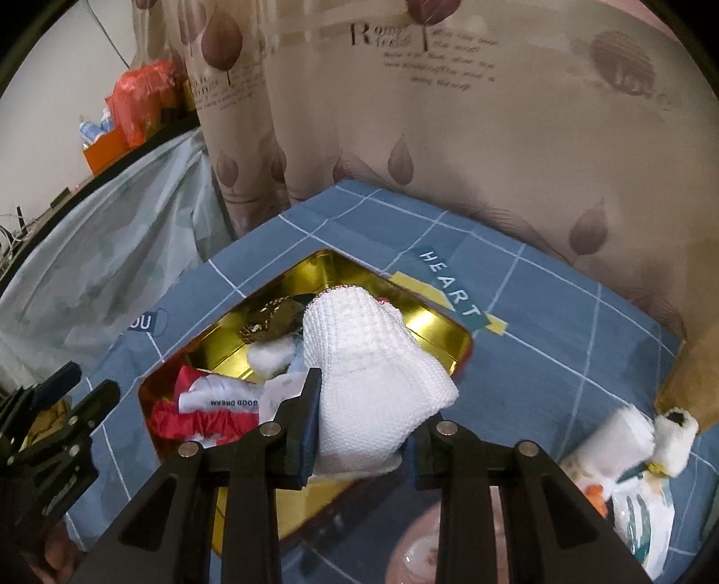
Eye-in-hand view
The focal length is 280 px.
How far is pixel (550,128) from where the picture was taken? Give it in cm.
20.9 cm
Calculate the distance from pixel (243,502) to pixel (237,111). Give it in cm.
61.2 cm
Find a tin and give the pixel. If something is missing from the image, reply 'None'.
(454,333)
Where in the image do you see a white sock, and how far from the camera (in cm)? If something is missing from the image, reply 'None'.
(373,373), 9.9 cm
